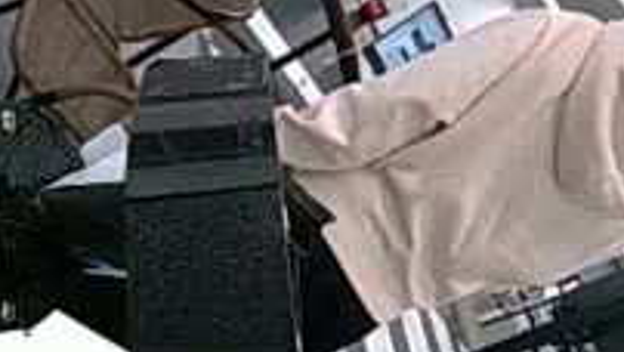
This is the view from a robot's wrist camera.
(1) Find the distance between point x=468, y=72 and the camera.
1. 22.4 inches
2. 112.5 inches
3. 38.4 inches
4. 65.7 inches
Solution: 3
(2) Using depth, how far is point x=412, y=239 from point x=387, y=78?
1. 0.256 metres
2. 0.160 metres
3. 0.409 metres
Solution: 1
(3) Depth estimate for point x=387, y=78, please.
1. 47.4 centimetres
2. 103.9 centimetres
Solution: 2
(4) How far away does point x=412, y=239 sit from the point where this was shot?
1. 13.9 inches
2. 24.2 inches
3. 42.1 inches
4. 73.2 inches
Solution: 3
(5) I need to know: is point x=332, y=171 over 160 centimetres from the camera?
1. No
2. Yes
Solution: 1
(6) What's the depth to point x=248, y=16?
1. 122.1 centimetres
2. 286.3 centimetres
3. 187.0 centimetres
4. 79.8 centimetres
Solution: 3
